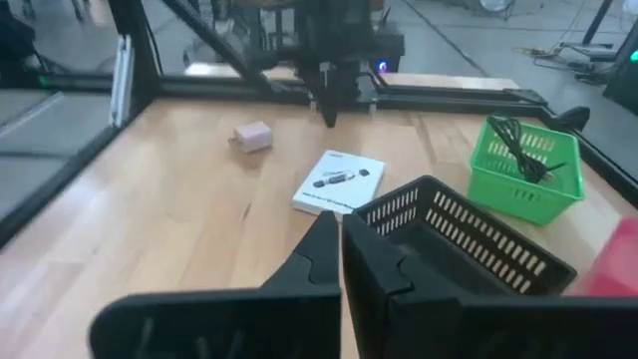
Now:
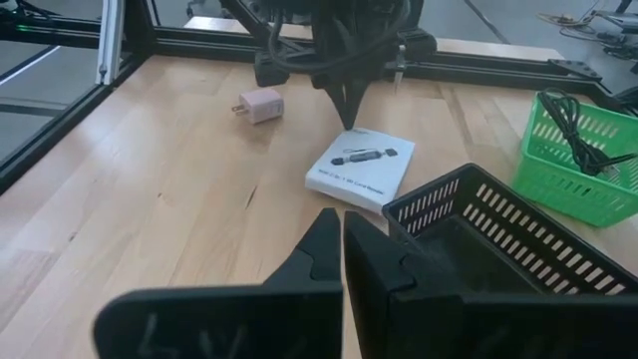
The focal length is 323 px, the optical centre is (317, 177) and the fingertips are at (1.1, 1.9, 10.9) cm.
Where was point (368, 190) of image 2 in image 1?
[345, 207]
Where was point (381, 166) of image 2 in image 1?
[355, 185]
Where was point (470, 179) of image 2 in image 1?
[427, 188]
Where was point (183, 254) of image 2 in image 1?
[189, 264]
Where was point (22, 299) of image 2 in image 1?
[56, 303]
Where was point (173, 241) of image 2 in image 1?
[180, 253]
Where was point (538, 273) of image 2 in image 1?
[493, 267]
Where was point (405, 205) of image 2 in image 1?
[372, 210]
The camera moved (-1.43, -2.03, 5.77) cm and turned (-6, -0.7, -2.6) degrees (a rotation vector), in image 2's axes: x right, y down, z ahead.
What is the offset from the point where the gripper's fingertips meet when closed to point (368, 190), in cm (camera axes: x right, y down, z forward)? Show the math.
Same point in image 1: (345, 207)
Lens distortion: small
Without the rotation = (345, 207) rotated by (6, 0.7, 2.6) degrees = (348, 174)
Disparity in x = 348 - 368 = -20 px
Pixels from centre = 348 - 317 = 31 px
Depth = (focal length * move right - pixels from centre * move ahead) / disparity = (323 * (-1.43) - 31 * 5.77) / (-20) = (-461.89 - 178.87) / (-20) = -640.76 / (-20) = 32.0 cm
Right of the camera = (x - centre x) * depth / focal length = (368 - 317) * 32.0 / 323 = 5.1 cm
Down from the camera = (y - centre y) * depth / focal length = (190 - 177) * 32.0 / 323 = 1.3 cm
Offset = (right, down, depth) - fingertips = (5.1, 1.3, 32.0) - (1.1, 1.9, 10.9) = (4.0, -0.6, 21.1) cm
Is that point where the fingertips would close? no
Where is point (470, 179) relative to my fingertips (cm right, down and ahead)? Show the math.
Same point in image 1: (427, 188)
Lens distortion: small
Without the rotation = (427, 188) rotated by (6, 0.7, 2.6) degrees = (432, 159)
Disparity in x = 432 - 470 = -38 px
Pixels from centre = 432 - 317 = 115 px
Depth = (focal length * move right - pixels from centre * move ahead) / disparity = (323 * (-1.43) - 115 * 5.77) / (-38) = (-461.89 - 663.55) / (-38) = -1125.44 / (-38) = 29.6 cm
Right of the camera = (x - centre x) * depth / focal length = (470 - 317) * 29.6 / 323 = 14.0 cm
Down from the camera = (y - centre y) * depth / focal length = (179 - 177) * 29.6 / 323 = 0.2 cm
Offset = (right, down, depth) - fingertips = (14.0, 0.2, 29.6) - (1.1, 1.9, 10.9) = (12.9, -1.7, 18.7) cm
Is that point where the fingertips would close? no
